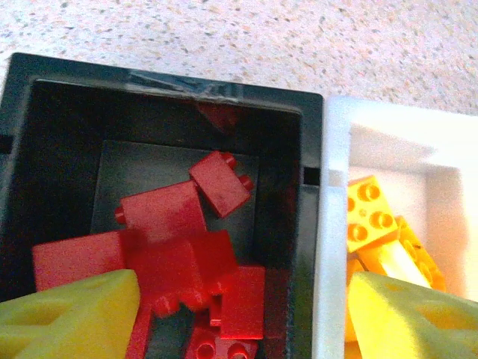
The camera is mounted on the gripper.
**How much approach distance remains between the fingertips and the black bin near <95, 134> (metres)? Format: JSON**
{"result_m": 0.086}

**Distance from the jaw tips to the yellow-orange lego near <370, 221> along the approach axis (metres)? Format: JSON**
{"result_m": 0.059}

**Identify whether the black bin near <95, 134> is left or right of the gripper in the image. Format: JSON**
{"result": "left"}

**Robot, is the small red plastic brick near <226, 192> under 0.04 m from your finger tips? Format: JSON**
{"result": false}

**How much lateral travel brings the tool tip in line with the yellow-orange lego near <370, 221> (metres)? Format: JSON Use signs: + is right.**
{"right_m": 0.067}

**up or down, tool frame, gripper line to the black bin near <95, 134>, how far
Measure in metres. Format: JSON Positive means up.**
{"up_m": 0.021}

